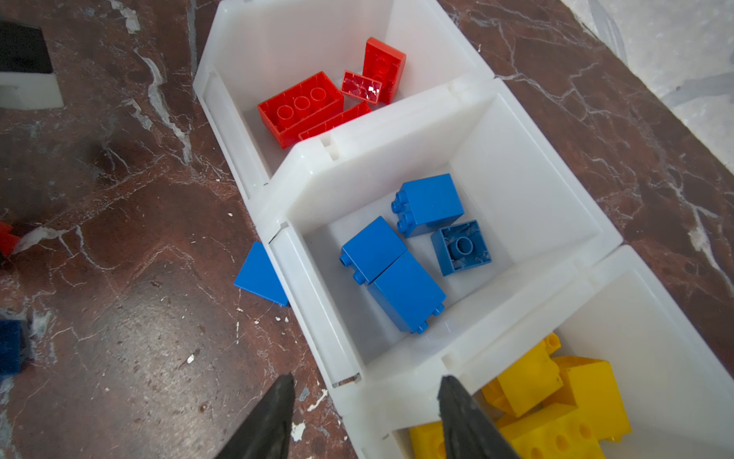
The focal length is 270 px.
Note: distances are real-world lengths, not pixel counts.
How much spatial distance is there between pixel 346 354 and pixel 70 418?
0.569ft

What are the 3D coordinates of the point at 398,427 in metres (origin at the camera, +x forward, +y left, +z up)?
(0.127, -0.015, -0.088)

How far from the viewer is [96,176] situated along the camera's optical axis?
20.6cm

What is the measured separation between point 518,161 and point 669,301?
10.5 centimetres

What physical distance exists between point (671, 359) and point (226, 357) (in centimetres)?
26.3

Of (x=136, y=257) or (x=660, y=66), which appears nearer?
(x=136, y=257)

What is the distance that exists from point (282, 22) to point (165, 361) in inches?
9.13

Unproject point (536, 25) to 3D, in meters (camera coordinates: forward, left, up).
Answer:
(0.334, -0.205, 0.231)

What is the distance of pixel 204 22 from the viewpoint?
26.8 centimetres

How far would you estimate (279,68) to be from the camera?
0.22 meters

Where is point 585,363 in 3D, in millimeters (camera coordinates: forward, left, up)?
(178, -143, -82)

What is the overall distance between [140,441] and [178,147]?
196 mm

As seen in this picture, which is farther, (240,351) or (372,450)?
(240,351)

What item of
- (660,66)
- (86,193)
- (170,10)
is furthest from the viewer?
(660,66)

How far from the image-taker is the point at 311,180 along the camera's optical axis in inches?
5.71

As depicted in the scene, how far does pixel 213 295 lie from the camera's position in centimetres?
19.1

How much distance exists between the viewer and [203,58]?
193mm

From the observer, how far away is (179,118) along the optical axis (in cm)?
23.1

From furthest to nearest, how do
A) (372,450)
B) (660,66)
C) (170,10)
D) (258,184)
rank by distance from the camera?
(660,66) → (170,10) → (258,184) → (372,450)

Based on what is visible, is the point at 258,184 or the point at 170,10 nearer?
the point at 258,184

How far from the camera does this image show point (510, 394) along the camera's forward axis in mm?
164

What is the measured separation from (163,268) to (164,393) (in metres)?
0.08

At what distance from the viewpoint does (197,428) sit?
166 millimetres
